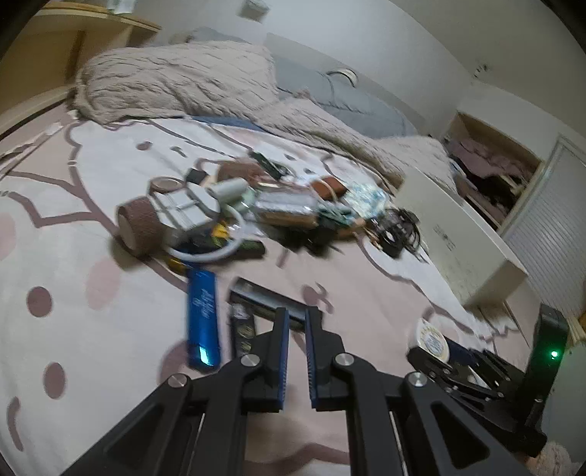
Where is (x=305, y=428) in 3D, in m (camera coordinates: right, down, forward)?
(0.007, 0.117, 0.110)

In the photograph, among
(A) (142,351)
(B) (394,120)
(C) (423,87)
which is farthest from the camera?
(C) (423,87)

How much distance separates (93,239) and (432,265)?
47.7 centimetres

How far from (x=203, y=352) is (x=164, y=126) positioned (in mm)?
437

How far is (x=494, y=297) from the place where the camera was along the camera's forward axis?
0.333m

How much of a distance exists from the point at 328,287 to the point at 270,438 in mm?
153

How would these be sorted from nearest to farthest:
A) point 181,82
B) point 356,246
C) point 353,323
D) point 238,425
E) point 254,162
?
point 238,425, point 353,323, point 254,162, point 356,246, point 181,82

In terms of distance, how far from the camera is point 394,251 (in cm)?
32.9

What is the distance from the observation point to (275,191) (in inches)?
10.99

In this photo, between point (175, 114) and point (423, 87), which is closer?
point (175, 114)

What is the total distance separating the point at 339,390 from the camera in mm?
66

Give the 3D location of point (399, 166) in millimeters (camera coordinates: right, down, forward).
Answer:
(306, -211, 610)

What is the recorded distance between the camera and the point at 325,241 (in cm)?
26.7

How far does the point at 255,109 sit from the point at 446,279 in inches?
25.74

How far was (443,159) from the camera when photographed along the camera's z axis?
69.3 centimetres

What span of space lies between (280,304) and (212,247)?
72 millimetres

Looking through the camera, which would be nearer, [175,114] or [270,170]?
[270,170]

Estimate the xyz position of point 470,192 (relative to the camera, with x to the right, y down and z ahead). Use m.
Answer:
(1.191, -0.330, 1.241)

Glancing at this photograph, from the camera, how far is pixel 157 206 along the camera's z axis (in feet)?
0.554

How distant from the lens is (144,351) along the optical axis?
4.30 inches

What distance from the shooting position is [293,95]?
807mm

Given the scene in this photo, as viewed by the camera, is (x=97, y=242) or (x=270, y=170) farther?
(x=270, y=170)
